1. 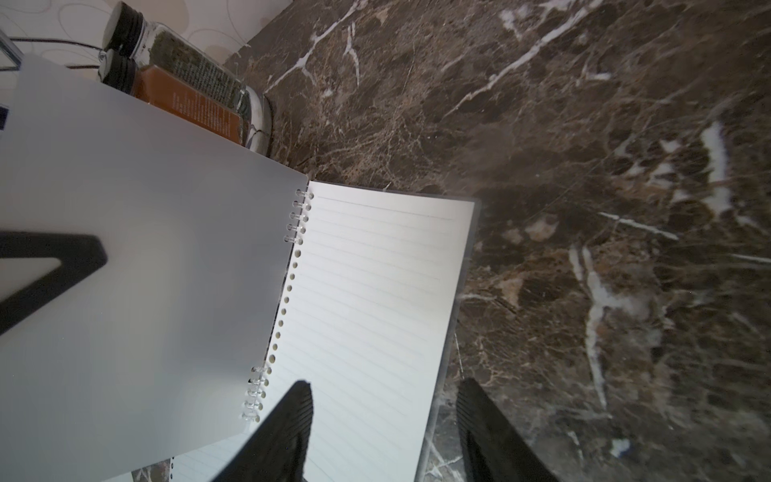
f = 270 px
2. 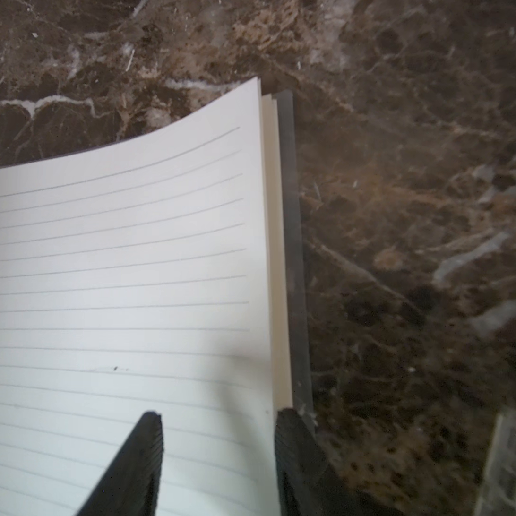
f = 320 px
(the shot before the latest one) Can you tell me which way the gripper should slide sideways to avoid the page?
right

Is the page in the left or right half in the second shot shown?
left

